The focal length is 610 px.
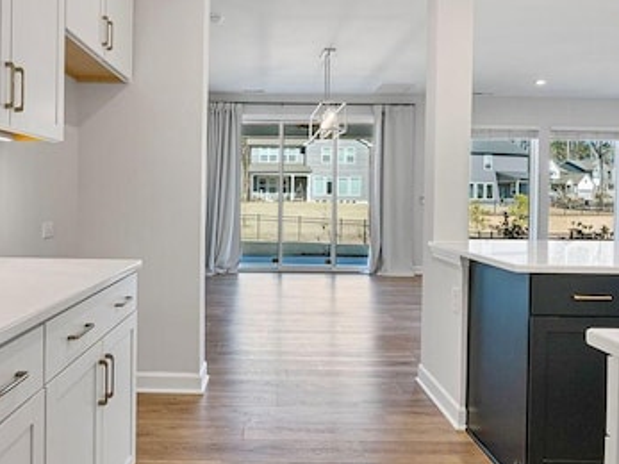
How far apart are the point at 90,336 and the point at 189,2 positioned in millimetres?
2277

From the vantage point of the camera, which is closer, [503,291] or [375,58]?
[503,291]

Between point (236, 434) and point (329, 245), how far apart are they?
6.46m

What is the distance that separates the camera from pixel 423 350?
3835 millimetres

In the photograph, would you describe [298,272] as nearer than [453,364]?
No

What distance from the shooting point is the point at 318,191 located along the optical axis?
30.3 feet

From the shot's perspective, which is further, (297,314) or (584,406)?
(297,314)

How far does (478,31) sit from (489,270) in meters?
3.66

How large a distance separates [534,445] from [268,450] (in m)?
1.10

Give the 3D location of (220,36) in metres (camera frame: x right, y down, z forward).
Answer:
(-0.87, -1.89, 5.73)

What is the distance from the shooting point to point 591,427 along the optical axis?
2.49 meters

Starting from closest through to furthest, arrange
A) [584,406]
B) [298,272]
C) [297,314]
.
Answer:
1. [584,406]
2. [297,314]
3. [298,272]

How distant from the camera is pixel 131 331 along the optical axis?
7.28 ft

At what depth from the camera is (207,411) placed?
3.20 metres

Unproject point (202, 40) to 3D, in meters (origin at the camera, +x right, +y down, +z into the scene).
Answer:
(-0.61, -1.09, 3.36)

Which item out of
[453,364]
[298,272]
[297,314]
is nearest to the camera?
[453,364]

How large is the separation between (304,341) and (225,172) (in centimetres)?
447

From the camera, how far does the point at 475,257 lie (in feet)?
9.35

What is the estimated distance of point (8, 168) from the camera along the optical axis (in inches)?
98.5

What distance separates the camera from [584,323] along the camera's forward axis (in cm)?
249

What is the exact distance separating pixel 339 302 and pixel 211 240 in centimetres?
289

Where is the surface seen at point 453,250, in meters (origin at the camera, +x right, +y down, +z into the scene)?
(0.72, 0.09, 3.14)

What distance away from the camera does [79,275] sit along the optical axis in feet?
6.15
